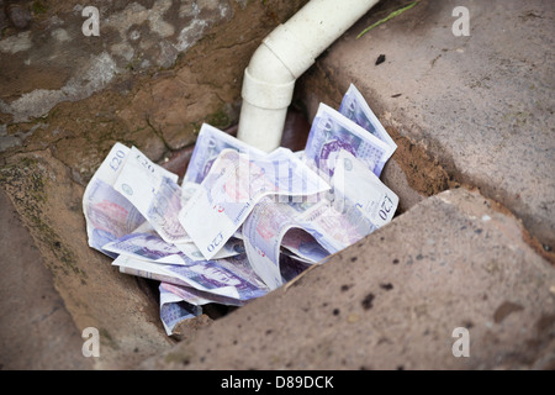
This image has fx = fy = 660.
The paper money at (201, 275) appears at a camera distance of 0.576 m.
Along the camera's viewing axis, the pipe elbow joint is 0.643 m out.
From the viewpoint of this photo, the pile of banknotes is 0.605 m away.
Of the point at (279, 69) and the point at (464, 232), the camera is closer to the point at (464, 232).
